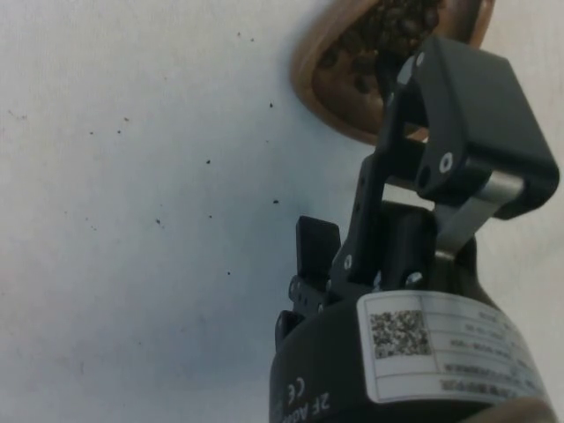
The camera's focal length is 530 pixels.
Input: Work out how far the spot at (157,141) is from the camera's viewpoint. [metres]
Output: 0.273 metres
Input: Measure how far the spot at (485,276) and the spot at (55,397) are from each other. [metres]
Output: 0.324 metres
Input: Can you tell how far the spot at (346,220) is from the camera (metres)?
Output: 0.314 metres
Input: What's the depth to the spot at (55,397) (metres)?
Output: 0.408 metres
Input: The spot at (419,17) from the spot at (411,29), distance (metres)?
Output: 0.006 metres
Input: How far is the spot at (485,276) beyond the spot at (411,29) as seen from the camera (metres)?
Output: 0.114 metres
